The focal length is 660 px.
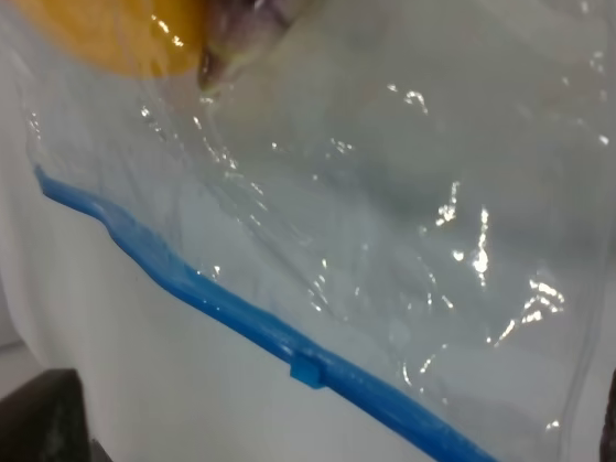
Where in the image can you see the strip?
[303,362]

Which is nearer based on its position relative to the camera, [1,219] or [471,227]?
[471,227]

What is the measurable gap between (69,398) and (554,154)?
11.8 cm

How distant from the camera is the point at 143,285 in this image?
1.333 feet

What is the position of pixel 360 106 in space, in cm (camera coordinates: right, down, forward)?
(1.7, -3.9, 21.0)

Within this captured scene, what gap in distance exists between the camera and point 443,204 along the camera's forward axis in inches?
7.50

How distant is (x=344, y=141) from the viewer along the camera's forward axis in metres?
0.221

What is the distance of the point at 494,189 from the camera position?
0.573 feet

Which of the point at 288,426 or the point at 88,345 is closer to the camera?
the point at 288,426

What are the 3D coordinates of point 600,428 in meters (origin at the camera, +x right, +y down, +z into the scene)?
(0.072, 0.049, 0.163)

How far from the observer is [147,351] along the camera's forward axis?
16.77 inches

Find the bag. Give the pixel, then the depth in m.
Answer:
(413, 195), 0.200 m

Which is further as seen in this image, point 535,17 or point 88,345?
point 88,345

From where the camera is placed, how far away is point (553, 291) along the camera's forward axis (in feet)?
0.547

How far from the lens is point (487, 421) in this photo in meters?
0.196

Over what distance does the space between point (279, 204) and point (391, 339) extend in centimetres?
7.4

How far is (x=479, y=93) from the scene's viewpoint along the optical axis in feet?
0.563

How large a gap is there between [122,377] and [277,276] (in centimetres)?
25.4
